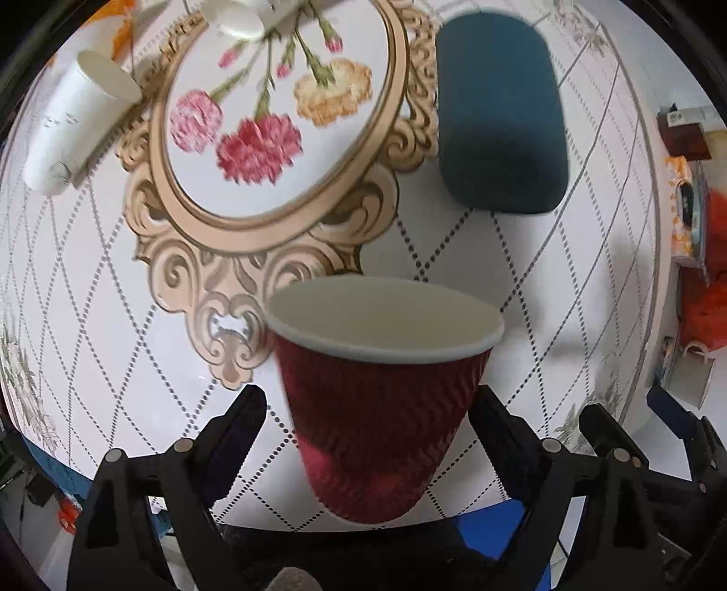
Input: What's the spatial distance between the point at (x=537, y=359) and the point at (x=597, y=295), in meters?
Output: Close to 0.09 m.
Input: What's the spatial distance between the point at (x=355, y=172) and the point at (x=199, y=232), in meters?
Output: Close to 0.09 m.
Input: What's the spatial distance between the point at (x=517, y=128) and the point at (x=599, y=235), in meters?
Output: Close to 0.16 m.
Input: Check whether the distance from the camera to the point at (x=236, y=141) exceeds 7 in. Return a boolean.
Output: False
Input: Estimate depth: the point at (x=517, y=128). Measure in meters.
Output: About 0.08 m.
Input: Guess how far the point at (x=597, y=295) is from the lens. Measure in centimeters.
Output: The point at (x=597, y=295) sits about 18 cm away.
